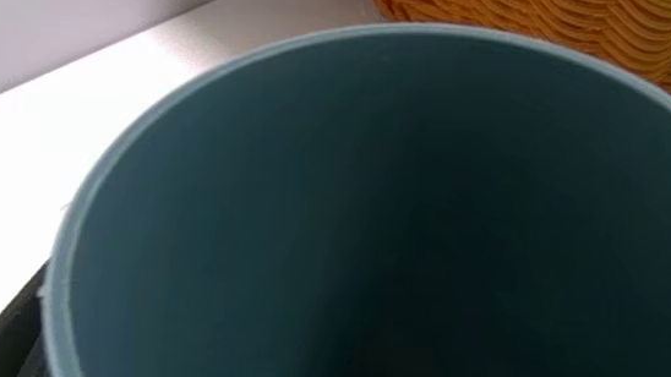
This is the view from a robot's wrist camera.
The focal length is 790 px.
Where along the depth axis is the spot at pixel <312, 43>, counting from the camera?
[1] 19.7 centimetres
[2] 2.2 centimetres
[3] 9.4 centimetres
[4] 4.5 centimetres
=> [3]
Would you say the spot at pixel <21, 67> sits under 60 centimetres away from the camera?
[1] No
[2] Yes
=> [2]
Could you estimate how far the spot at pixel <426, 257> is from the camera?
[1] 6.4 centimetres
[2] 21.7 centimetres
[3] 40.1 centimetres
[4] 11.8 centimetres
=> [4]
